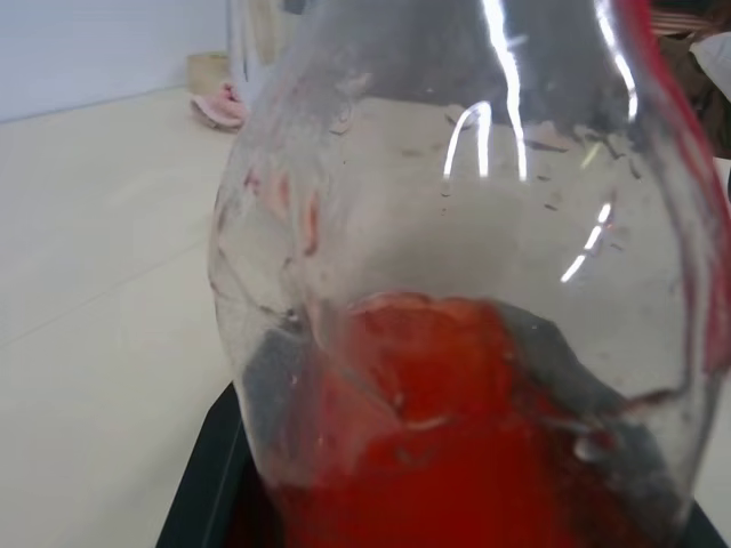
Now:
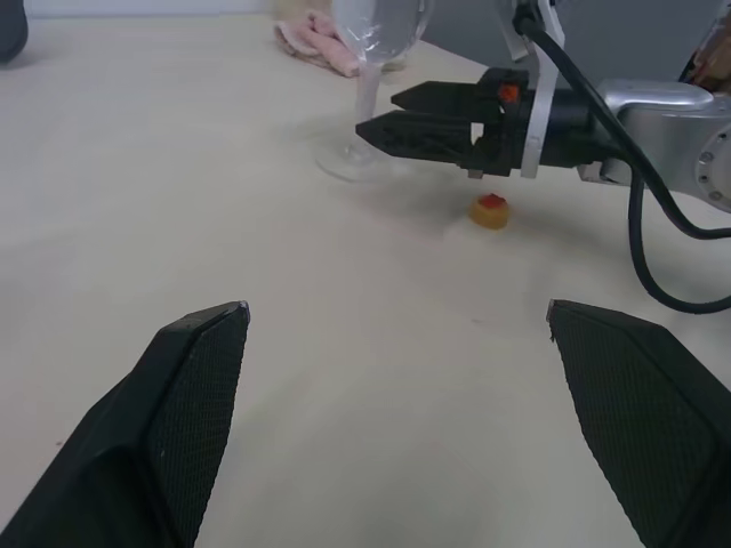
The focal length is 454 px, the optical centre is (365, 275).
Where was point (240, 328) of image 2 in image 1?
on the gripper
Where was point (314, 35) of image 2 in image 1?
[234, 105]
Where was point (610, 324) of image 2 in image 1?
on the gripper
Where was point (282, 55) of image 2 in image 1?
[203, 129]
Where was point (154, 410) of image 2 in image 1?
on the gripper
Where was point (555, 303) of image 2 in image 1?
on the gripper
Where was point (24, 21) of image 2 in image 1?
out of view
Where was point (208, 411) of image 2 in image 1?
on the gripper
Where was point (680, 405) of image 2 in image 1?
on the gripper
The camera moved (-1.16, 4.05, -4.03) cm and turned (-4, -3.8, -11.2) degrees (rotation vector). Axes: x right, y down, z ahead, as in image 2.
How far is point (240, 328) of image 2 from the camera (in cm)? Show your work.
In image 1: it moves with the camera, so can't triangulate
Depth ~ 10.1 cm
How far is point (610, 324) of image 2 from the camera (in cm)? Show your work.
In image 1: it moves with the camera, so can't triangulate
Depth ~ 8.2 cm
